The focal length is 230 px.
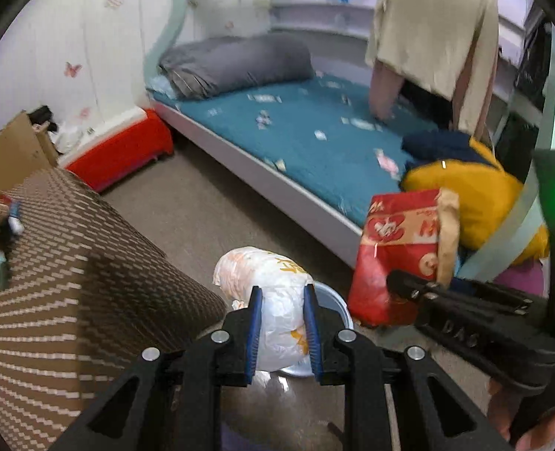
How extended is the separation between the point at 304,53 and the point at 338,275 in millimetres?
1344

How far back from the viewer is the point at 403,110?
3.475ft

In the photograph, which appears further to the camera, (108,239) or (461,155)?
(461,155)

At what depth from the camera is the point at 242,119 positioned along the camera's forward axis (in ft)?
2.762

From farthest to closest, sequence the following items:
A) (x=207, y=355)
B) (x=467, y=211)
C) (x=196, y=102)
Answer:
(x=196, y=102) > (x=467, y=211) > (x=207, y=355)

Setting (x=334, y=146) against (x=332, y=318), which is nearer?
(x=332, y=318)

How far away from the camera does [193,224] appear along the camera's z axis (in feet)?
3.398

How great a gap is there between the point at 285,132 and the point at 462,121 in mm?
620

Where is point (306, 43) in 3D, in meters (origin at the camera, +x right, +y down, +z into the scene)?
(0.229, -1.495, 1.428)

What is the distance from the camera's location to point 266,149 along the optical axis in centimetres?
68.7

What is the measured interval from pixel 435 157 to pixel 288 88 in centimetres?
91.5

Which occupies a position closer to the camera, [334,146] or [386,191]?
[386,191]

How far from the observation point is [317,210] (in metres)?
0.588

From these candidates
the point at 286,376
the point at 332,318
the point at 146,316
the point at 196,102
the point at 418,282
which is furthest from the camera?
the point at 196,102

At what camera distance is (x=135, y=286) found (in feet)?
0.600

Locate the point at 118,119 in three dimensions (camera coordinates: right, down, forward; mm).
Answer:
(-1008, -681, 1077)

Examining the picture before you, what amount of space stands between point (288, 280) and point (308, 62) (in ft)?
5.112

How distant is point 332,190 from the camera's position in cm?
56.2

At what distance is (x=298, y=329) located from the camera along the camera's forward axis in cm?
10.7

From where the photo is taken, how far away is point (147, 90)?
1220 mm

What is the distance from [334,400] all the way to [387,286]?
68.6 cm

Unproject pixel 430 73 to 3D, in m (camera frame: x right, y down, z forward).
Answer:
(0.480, -0.492, 0.484)

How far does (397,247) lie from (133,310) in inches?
9.70
